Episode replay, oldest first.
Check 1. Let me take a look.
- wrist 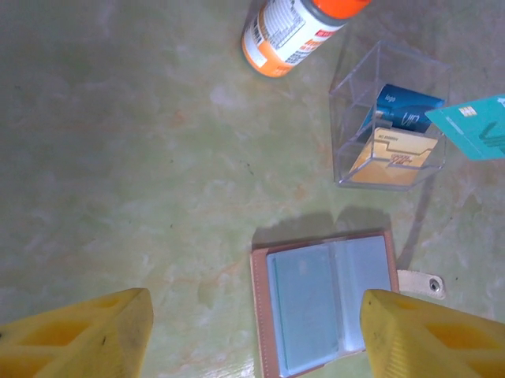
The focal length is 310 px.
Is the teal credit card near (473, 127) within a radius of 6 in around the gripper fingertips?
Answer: No.
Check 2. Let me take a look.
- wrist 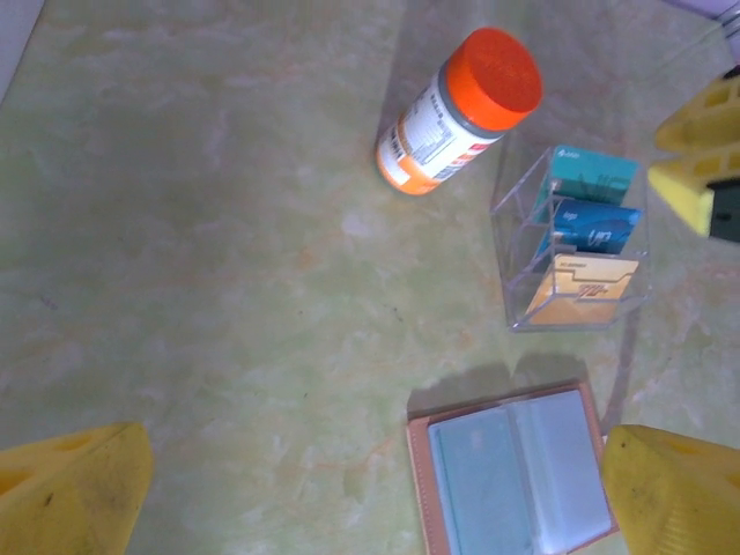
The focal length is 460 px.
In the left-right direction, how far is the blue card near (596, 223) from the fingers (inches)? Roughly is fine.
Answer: 6 in right.
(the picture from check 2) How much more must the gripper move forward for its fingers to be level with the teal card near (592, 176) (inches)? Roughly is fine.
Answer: About 10 in.
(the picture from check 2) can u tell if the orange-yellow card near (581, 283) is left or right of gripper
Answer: Right.
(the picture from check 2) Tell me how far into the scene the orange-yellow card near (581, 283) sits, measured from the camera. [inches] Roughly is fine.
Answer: About 13 in.
